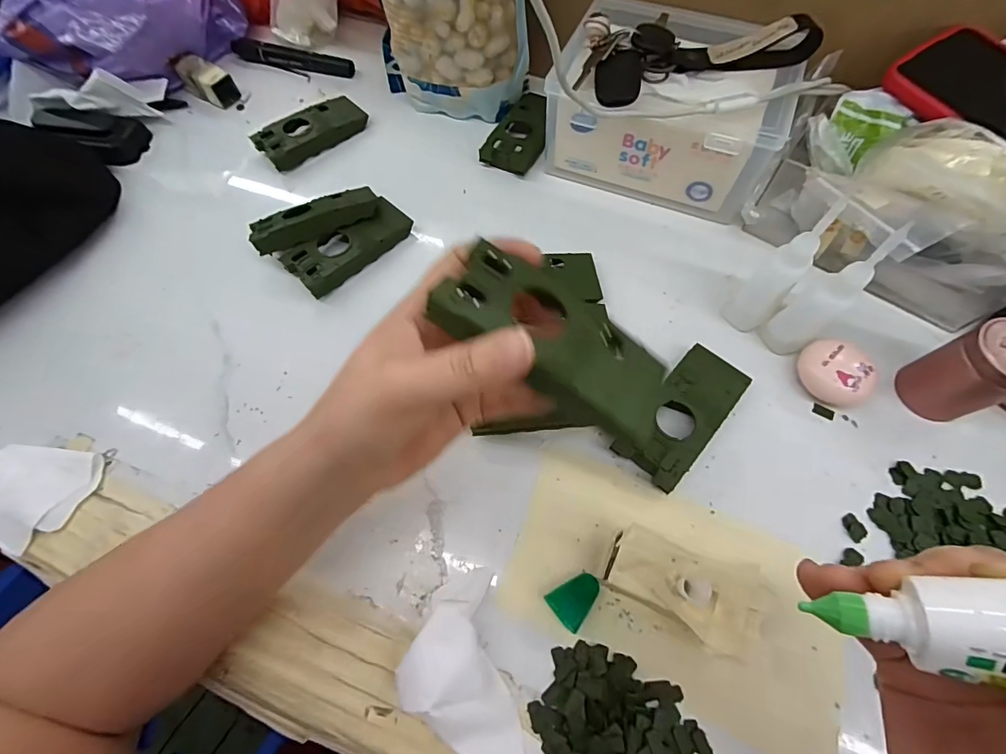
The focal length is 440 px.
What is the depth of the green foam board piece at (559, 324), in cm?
18.8
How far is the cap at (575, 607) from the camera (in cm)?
26.2
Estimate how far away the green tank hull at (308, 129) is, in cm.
43.2
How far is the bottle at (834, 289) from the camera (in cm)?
28.6
